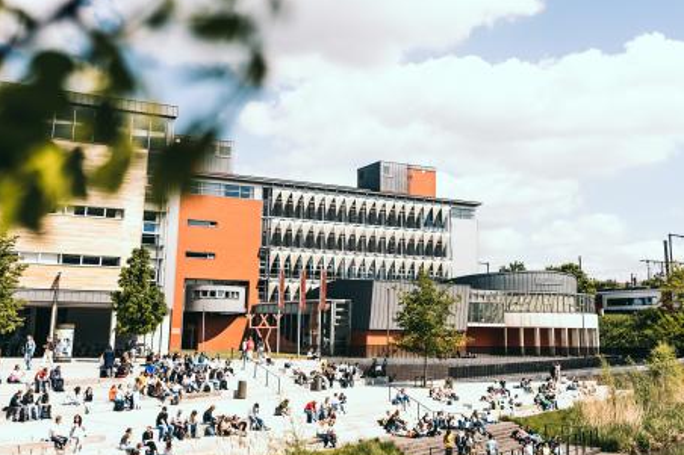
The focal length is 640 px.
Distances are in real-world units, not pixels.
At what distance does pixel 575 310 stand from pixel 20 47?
74.6 meters

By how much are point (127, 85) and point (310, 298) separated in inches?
2612

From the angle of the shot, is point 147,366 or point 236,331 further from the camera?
point 236,331

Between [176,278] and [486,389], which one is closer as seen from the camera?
[486,389]

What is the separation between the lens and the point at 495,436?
105ft

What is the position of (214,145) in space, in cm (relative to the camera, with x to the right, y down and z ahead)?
(-36, -23, 177)

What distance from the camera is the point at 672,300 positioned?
66.5m

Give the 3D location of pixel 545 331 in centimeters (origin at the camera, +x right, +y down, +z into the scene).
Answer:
(2128, 1090, 6950)

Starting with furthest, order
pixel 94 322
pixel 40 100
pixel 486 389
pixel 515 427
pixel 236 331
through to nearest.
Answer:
1. pixel 236 331
2. pixel 94 322
3. pixel 486 389
4. pixel 515 427
5. pixel 40 100

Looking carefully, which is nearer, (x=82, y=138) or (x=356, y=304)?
(x=82, y=138)

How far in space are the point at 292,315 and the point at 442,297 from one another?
25369 millimetres

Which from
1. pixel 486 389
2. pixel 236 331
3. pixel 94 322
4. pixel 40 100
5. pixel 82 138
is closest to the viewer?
pixel 40 100

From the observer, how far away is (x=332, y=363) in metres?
47.7

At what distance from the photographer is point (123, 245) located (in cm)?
5038

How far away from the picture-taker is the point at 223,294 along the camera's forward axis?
61.7 metres

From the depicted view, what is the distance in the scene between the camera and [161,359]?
39372 millimetres

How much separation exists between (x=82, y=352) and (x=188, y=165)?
51.2 metres

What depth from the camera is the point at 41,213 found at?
5.21ft

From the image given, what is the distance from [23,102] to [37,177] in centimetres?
19

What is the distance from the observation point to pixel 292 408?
106 feet

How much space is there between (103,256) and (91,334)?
7.34 metres

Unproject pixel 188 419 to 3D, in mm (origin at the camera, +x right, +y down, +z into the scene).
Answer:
(-6243, 7756, 25953)

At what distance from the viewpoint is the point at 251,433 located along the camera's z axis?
26530mm
